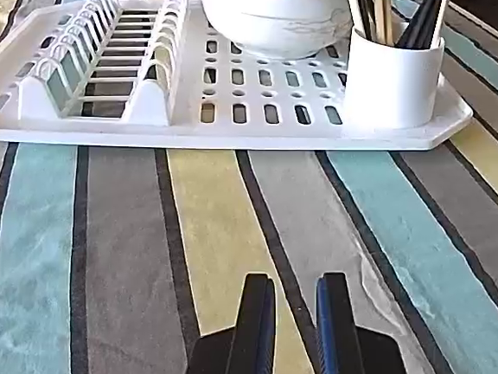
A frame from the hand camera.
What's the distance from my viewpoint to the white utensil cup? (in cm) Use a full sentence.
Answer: The picture puts the white utensil cup at a depth of 36.1 cm.
